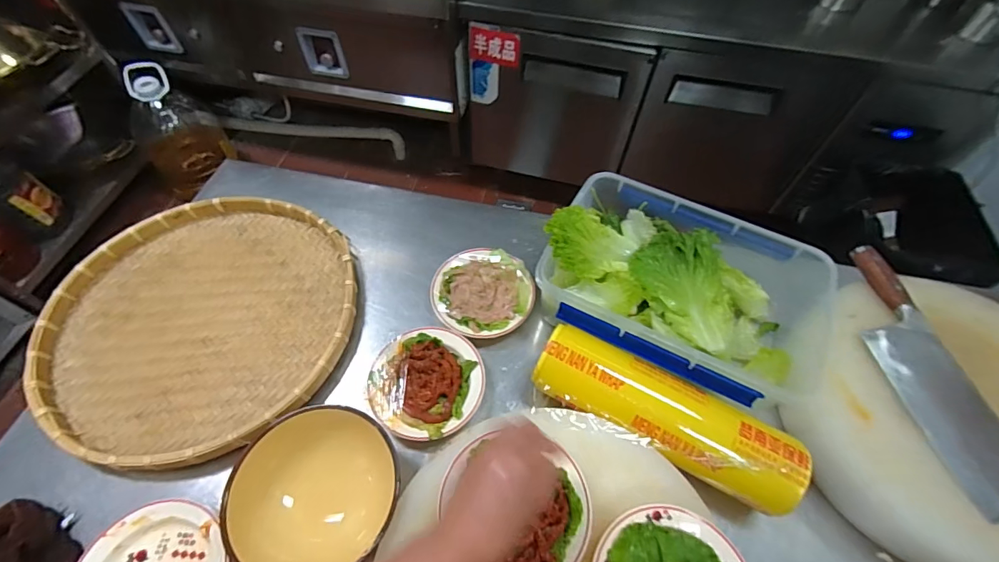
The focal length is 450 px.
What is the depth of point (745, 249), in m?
0.601
